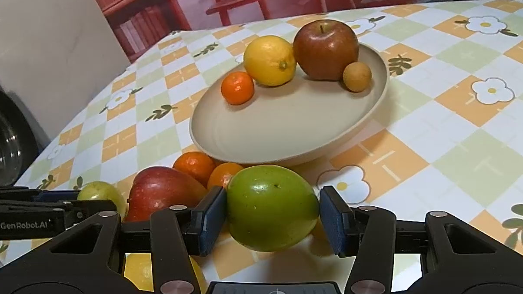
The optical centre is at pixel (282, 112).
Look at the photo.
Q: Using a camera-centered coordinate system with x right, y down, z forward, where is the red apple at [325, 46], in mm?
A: 50, -67, 298
